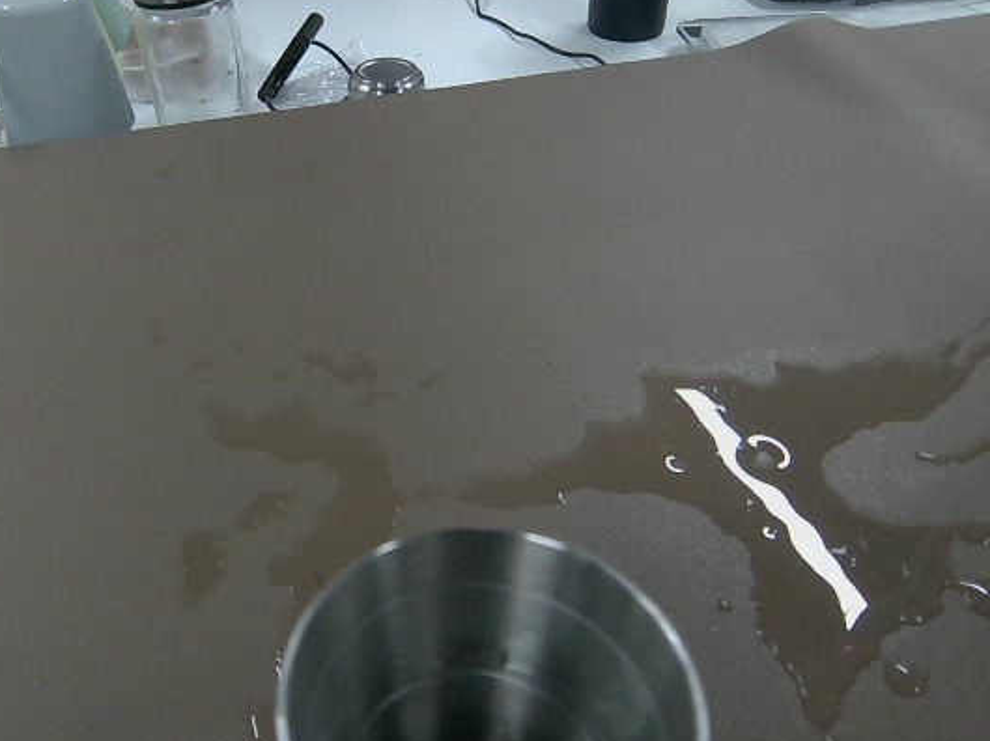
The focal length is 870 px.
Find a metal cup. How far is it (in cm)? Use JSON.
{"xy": [490, 648], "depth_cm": 20.7}
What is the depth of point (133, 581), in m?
0.248
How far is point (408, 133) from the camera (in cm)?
45.0
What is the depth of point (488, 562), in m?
0.200
